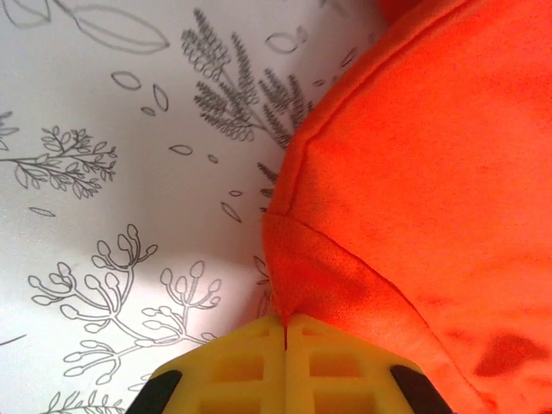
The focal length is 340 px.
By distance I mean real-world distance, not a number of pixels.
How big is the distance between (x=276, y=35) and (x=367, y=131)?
38mm

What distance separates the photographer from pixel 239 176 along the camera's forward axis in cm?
10.1

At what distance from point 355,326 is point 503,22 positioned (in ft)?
0.34

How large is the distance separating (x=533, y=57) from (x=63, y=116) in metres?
0.14

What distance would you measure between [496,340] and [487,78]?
0.12 m

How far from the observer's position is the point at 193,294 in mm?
109

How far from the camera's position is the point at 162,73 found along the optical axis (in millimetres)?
86

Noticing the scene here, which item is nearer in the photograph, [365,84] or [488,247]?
[365,84]

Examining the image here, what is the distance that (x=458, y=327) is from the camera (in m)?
0.14

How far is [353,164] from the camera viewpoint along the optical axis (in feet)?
0.34

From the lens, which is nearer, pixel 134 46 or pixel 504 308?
pixel 134 46

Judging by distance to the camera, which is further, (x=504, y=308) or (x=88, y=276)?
(x=504, y=308)

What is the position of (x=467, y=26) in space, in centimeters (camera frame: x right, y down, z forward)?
(5.5, -5.3, 9.7)

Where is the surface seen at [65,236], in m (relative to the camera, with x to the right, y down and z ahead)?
(-0.058, 0.008, 0.090)

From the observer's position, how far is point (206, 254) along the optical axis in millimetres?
106

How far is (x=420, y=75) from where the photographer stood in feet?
0.33

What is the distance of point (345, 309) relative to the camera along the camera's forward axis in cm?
10.9

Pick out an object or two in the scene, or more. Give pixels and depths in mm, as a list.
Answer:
- orange t-shirt (432, 172): 114 mm
